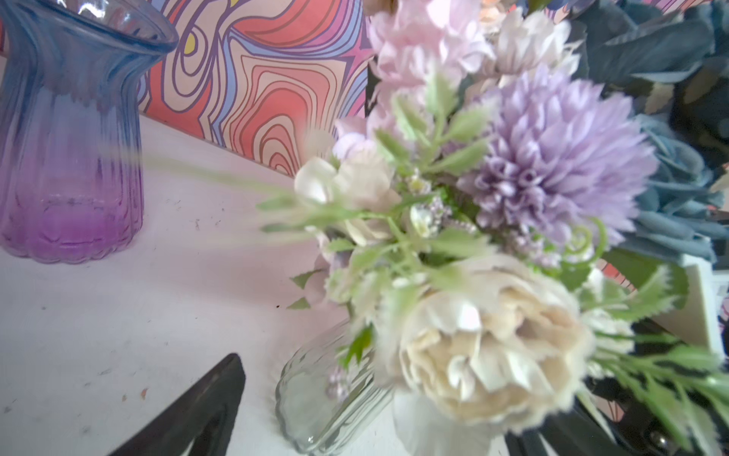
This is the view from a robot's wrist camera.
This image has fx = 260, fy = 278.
**Question:** If a robot used the ruffled cream rose at 489,349's position as its estimate of where the vase at 84,46 is, which way would that estimate be off in the image, left or right?
**Answer:** right

**Question:** Would shifting the gripper to the right, as the camera sees it, shrink its sideways misalignment with the vase at 84,46?
**Answer:** no

**Question:** If the image is revealed gradually from the bottom up, which of the vase at 84,46 or the ruffled cream rose at 489,349 appears first?
**Answer:** the ruffled cream rose

